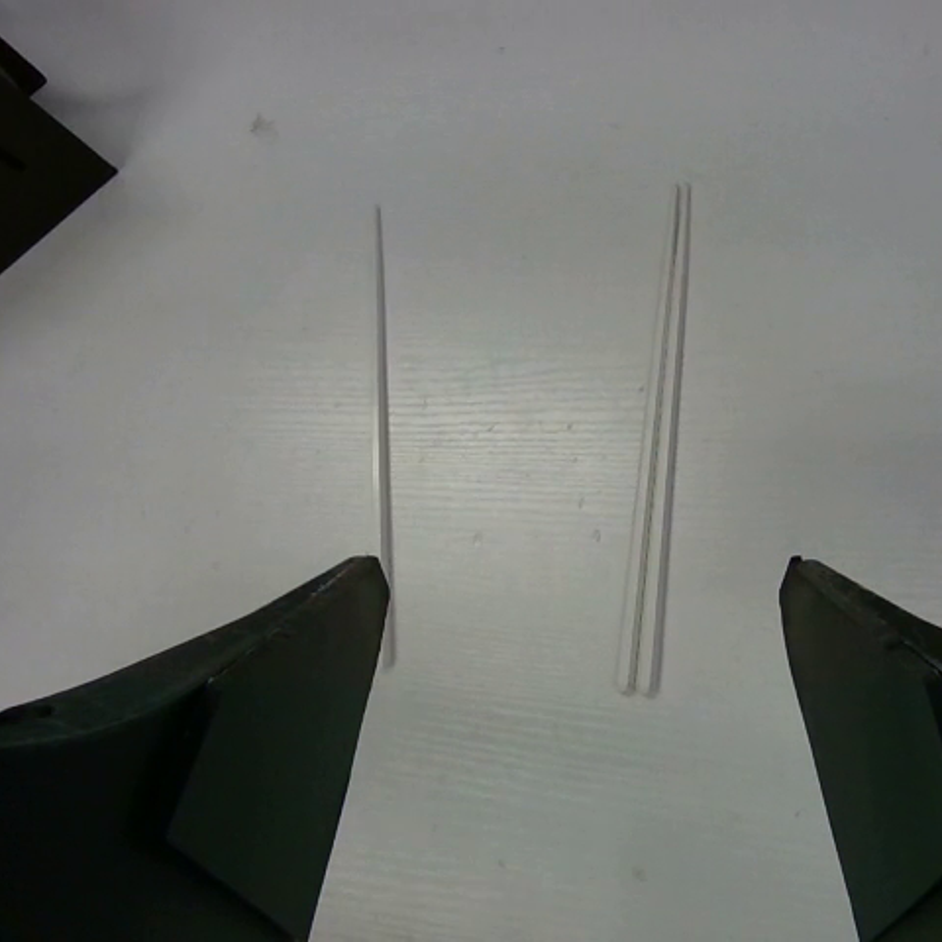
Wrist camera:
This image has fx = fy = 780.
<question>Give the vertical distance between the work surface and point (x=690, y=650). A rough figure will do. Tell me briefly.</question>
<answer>It's 0 centimeters up.</answer>
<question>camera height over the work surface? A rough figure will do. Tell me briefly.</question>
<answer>It's 32 centimeters up.</answer>
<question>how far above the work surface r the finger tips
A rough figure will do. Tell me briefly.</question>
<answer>The tips are 17 centimeters up.</answer>
